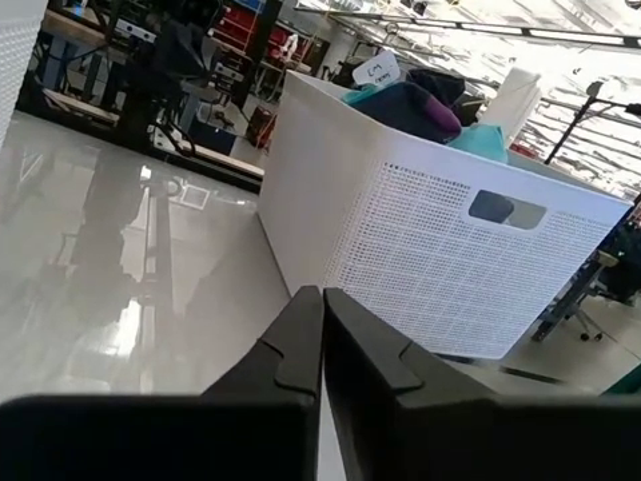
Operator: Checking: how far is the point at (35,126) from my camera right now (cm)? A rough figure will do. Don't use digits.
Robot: Fifty-eight centimetres.
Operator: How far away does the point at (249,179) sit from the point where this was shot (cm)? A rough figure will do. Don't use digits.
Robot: Seventy-five centimetres.
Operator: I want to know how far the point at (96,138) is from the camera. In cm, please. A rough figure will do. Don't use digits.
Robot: Sixty-four centimetres.
